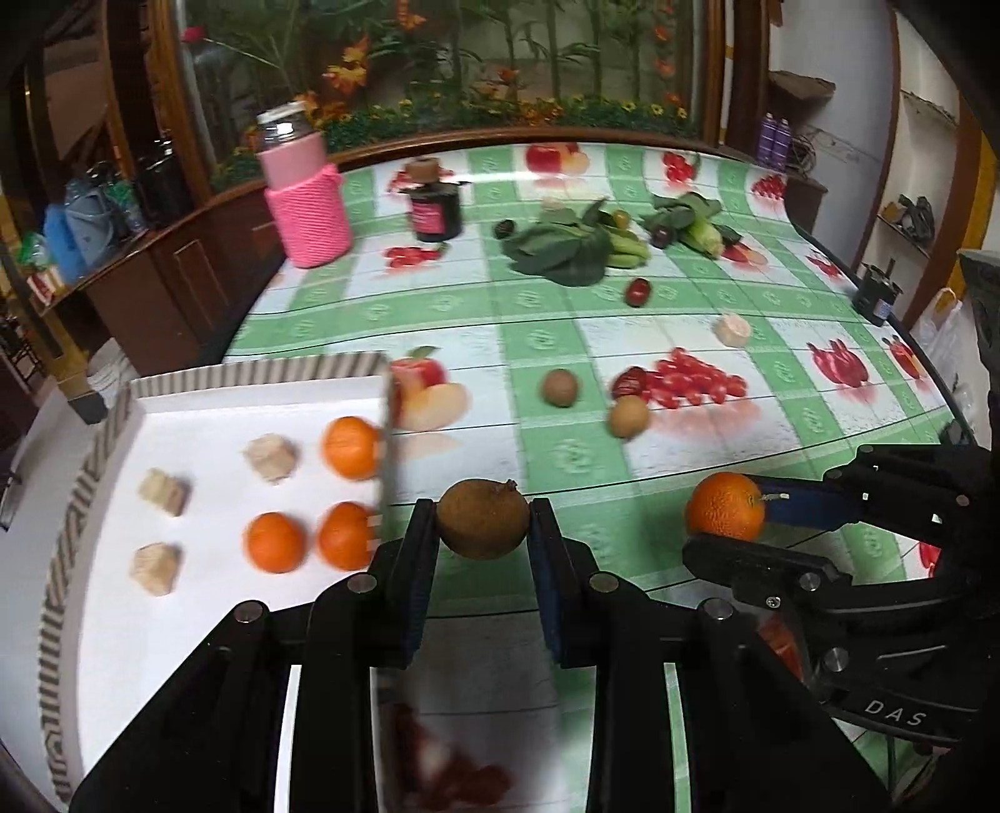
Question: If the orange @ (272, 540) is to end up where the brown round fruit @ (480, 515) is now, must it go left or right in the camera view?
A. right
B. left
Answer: A

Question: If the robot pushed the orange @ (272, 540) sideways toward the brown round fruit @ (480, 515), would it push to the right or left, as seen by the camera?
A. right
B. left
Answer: A

